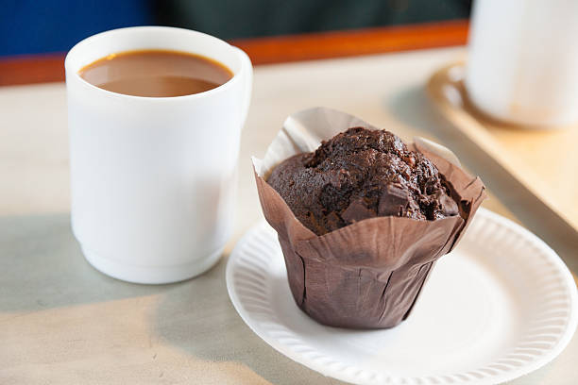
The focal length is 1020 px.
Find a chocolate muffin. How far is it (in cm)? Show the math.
Pixel: (362, 182)
Edge pixels: (267, 180), (447, 184)
Span in the image = sqrt((447 - 267)^2 + (184 - 180)^2) = 180 px
Physical span ≈ 7.9 cm
Distance from the camera = focal length * physical span / span in the image = 1020 * 7.9 / 180 = 44.8 cm
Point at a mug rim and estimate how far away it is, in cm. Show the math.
Pixel: (159, 99)
Edge pixels: (64, 61), (244, 67)
Span in the image = sqrt((244 - 64)^2 + (67 - 61)^2) = 180 px
Physical span ≈ 8.0 cm
Distance from the camera = focal length * physical span / span in the image = 1020 * 8.0 / 180 = 45.3 cm
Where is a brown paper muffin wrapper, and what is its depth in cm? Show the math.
Pixel: (363, 247)
Edge pixels: (270, 147), (419, 292)
Span in the image = sqrt((419 - 270)^2 + (292 - 147)^2) = 208 px
Physical span ≈ 9.1 cm
Distance from the camera = focal length * physical span / span in the image = 1020 * 9.1 / 208 = 44.6 cm
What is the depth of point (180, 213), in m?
0.470
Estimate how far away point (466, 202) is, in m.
0.457
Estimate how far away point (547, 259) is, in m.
0.495
